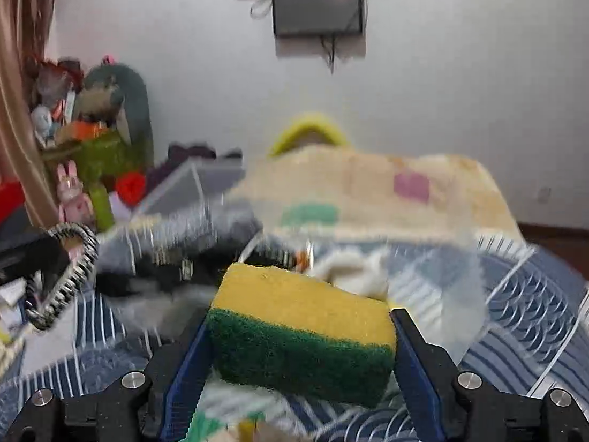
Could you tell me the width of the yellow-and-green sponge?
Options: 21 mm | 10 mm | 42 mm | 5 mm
42 mm
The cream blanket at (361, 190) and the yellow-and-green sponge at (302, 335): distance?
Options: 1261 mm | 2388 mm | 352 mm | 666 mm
666 mm
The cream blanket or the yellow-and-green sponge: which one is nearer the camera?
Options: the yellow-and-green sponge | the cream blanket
the yellow-and-green sponge
